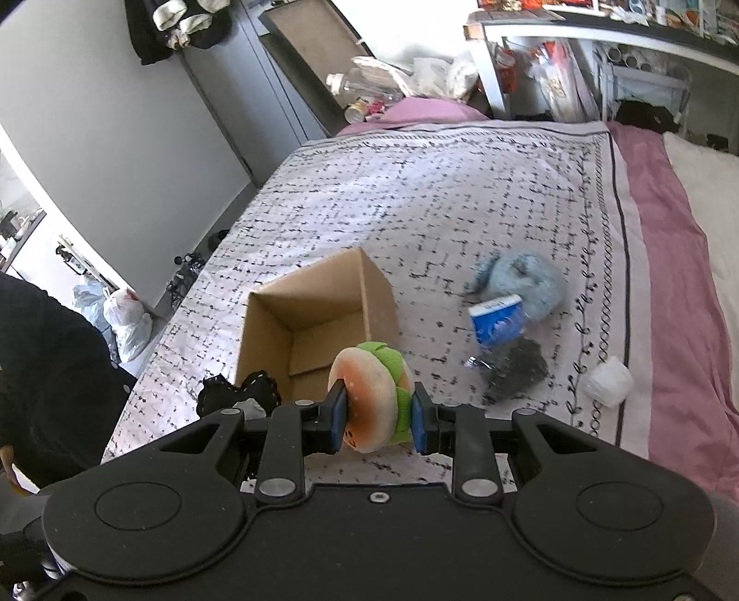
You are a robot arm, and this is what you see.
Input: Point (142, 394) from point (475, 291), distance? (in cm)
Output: 57.8
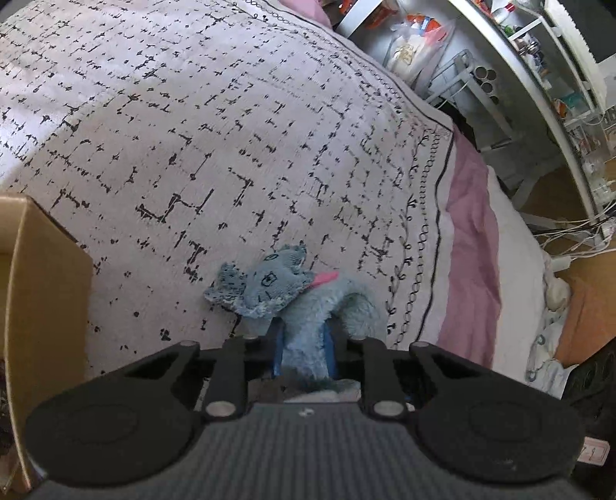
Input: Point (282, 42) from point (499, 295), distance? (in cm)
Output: 45.9
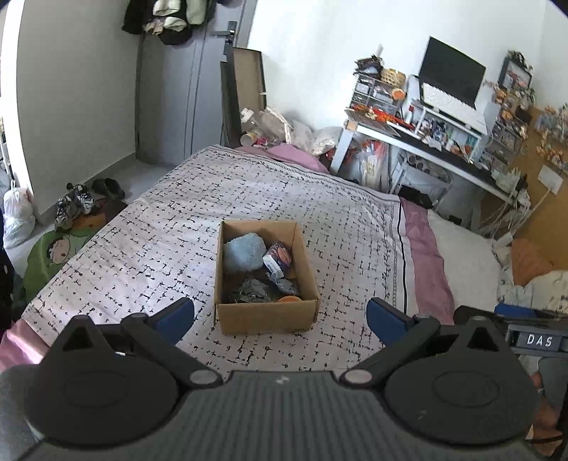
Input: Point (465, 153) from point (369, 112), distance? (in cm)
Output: 54.9
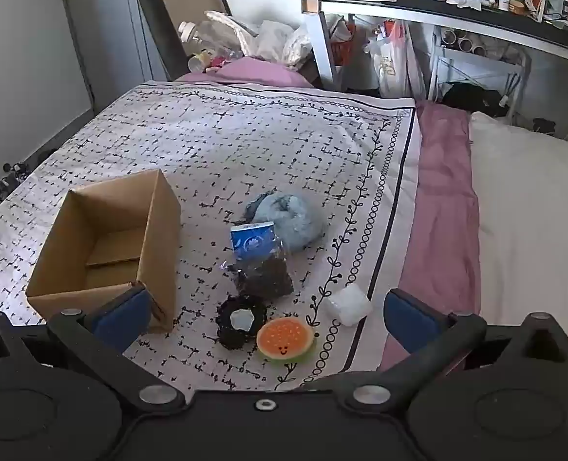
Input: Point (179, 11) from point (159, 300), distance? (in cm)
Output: 102.2
